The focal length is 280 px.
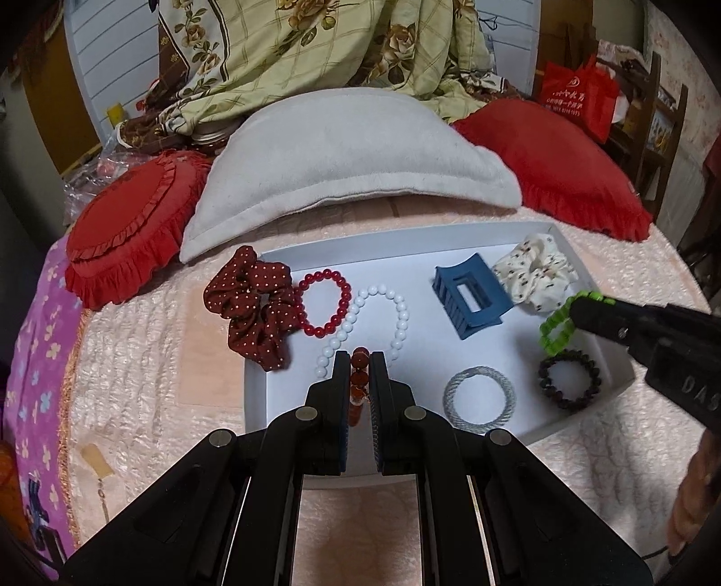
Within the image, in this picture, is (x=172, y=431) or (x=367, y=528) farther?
(x=172, y=431)

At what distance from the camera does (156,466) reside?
16.9 cm

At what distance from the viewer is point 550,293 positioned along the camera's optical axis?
0.678ft

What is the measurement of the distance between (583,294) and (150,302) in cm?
41.5

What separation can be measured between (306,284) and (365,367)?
0.531 ft

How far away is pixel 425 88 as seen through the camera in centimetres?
65.2

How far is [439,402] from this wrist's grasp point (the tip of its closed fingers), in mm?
105

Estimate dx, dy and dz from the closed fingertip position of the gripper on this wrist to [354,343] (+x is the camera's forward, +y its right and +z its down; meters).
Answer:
(0.104, -0.002, 0.006)

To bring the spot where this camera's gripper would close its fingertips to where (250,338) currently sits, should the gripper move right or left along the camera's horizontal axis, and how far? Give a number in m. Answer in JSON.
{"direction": "left", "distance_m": 0.079}

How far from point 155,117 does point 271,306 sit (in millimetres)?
799

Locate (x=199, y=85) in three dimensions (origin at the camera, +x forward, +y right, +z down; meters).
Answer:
(0.528, -0.450, -0.599)

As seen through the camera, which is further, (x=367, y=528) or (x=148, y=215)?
(x=148, y=215)

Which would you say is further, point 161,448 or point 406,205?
point 406,205

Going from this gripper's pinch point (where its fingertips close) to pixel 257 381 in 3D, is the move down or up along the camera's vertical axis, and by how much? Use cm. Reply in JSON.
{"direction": "down", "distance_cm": 3.4}

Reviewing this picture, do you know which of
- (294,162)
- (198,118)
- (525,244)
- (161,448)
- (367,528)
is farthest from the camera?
(198,118)

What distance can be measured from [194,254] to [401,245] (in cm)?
24.0

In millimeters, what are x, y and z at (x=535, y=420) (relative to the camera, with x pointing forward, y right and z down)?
(178, 147, 103)

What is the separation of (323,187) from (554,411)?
1.012 feet

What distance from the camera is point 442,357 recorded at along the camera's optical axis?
220mm

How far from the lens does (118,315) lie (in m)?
0.272

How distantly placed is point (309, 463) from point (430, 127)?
1.116ft

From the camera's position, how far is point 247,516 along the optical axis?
0.136 ft

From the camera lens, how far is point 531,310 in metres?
0.235

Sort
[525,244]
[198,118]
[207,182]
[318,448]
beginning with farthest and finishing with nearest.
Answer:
[198,118]
[207,182]
[525,244]
[318,448]

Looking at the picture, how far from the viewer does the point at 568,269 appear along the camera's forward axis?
213mm

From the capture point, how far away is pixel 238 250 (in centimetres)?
22.1

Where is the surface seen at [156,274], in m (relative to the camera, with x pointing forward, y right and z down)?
(0.303, -0.269, -0.028)
